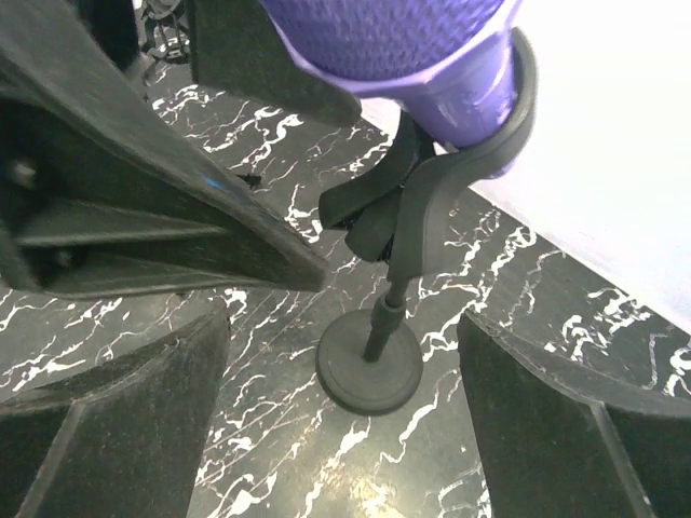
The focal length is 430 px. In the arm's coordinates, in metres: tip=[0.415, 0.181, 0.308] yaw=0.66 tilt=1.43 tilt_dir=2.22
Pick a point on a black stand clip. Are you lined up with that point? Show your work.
Black stand clip: at (392, 209)
Going straight down, the gripper lands at: (341, 319)
Gap right in the image ~ 0.018 m
Gap up in the image ~ 0.041 m
Image right, in the arm's axes = (cos(yaw), sin(yaw)) = (cos(0.66), sin(0.66)) = (0.790, 0.613)
Image up, in the arm's axes = (-sin(yaw), cos(yaw)) = (-0.613, 0.790)
Move = gap right * image right + gap up * image up = 0.018 * (0.790, 0.613) + 0.041 * (-0.613, 0.790) = (-0.011, 0.043) m
Target = tip + move = (0.415, 0.181) + (-0.011, 0.043) = (0.404, 0.224) m
Length of the move = sqrt((-0.011)**2 + 0.043**2) = 0.044 m
Lined up (within 0.02 m)? 0.044 >= 0.02, so no
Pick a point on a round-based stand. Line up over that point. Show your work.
Round-based stand: at (365, 387)
Going straight down, the gripper lands at: (341, 319)
Gap right in the image ~ 0.041 m
Gap up in the image ~ 0.056 m, after correcting for the viewing angle (in raw pixels, the point is below the landing spot)
Image right, in the arm's axes = (cos(yaw), sin(yaw)) = (cos(0.66), sin(0.66)) = (0.790, 0.613)
Image up, in the arm's axes = (-sin(yaw), cos(yaw)) = (-0.613, 0.790)
Move = gap right * image right + gap up * image up = 0.041 * (0.790, 0.613) + 0.056 * (-0.613, 0.790) = (-0.002, 0.069) m
Target = tip + move = (0.415, 0.181) + (-0.002, 0.069) = (0.413, 0.250) m
Length of the move = sqrt((-0.002)**2 + 0.069**2) = 0.069 m
Lined up to begin with (within 0.02 m)? 0.069 >= 0.02, so no
